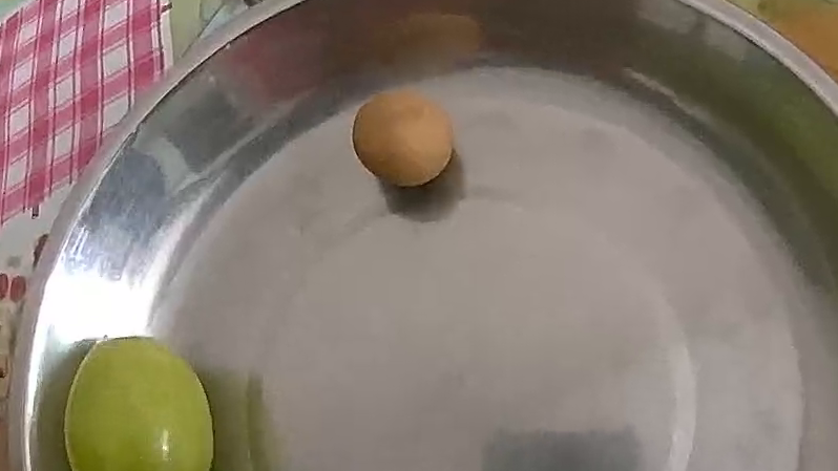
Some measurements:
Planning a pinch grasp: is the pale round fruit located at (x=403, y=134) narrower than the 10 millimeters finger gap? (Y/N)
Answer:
N.
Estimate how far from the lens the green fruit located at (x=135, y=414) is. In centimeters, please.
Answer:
Estimated at 12.8 centimeters.
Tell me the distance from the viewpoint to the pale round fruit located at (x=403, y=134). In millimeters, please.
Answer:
149 millimeters.
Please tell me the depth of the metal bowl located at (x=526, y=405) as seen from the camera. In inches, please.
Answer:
The camera is 6.0 inches from the metal bowl located at (x=526, y=405).
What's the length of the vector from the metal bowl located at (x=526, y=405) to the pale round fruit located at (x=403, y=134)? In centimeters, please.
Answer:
About 7.1 centimeters apart.
